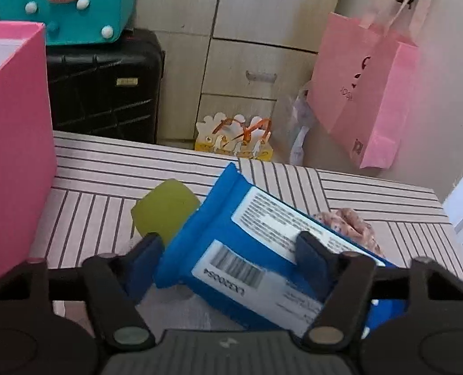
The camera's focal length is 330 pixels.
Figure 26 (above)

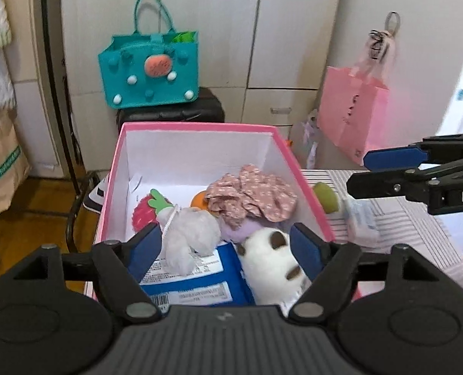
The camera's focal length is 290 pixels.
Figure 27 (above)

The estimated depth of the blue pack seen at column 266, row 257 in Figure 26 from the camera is 14.8 centimeters.
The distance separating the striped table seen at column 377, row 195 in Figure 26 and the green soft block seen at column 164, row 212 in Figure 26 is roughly 20.3 centimeters.
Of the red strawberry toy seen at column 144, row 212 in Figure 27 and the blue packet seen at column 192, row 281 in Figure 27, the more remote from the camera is the red strawberry toy.
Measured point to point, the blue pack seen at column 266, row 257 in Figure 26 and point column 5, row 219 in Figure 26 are 12.6 centimeters apart.
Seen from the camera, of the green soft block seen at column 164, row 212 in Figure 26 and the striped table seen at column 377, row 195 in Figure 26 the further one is the striped table.
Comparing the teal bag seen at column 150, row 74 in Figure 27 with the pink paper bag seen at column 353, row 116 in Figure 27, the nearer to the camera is the teal bag.
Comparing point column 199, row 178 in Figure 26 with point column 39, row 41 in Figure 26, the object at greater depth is point column 199, row 178 in Figure 26.
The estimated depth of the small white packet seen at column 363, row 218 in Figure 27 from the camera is 40.1 centimeters.
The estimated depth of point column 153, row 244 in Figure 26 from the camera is 13.3 centimeters.
